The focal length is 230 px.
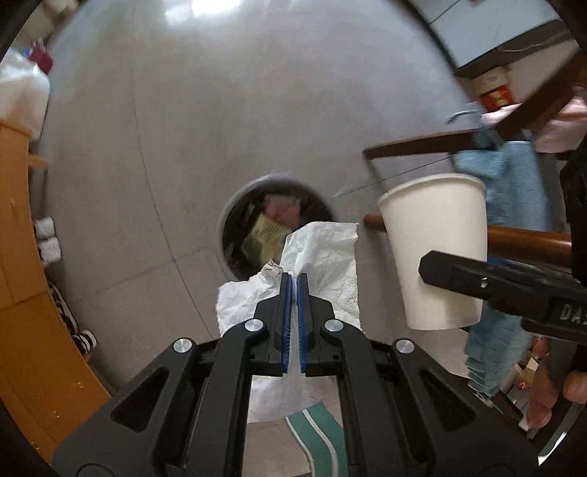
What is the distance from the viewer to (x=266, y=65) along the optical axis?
58.6 centimetres

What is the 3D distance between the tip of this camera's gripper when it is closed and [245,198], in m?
0.288

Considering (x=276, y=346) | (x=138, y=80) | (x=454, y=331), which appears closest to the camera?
(x=276, y=346)

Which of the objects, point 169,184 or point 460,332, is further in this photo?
point 460,332

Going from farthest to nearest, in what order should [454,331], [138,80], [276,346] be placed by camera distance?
[454,331] > [138,80] > [276,346]

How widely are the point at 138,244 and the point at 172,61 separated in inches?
24.10

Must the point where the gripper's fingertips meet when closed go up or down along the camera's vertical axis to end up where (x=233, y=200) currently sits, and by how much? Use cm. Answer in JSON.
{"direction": "up", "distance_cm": 8.5}

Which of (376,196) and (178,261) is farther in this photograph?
(376,196)

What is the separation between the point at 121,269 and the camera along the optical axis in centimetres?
52.9

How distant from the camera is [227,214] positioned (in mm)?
354

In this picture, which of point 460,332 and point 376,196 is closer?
point 376,196

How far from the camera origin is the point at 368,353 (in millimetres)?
63

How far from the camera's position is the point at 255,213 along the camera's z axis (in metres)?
0.419

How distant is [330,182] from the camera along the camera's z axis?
64.7 centimetres

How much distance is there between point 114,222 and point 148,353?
1.416 feet

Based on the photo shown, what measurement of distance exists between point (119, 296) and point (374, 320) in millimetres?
847

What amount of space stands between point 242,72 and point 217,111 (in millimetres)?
166

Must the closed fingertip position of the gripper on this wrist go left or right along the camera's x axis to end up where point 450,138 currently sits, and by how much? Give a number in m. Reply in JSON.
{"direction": "right", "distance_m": 0.338}

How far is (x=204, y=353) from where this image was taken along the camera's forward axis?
0.069 m

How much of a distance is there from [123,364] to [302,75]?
118.2 cm

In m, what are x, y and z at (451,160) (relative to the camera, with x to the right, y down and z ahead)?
(0.669, -0.303, 0.760)

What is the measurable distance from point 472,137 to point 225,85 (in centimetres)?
67.1

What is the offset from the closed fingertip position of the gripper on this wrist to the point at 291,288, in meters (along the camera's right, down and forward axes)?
(-0.001, -0.006, -0.018)

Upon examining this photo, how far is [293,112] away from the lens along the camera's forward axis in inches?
24.13

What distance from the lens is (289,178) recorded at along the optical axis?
15.35 inches

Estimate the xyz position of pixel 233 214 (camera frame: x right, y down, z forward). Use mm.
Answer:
(-103, -29, 375)

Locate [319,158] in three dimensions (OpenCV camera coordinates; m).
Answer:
(0.073, -0.213, 0.637)
